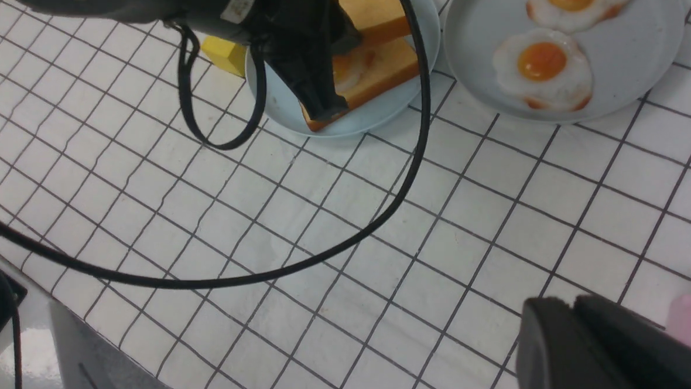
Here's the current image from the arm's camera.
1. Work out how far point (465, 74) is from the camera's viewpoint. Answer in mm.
466mm
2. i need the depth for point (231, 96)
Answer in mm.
540mm
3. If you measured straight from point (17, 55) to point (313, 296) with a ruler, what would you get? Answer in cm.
49.2cm
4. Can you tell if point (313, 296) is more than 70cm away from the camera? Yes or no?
no
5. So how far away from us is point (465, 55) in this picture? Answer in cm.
47.7cm
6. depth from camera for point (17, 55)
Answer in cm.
65.1cm
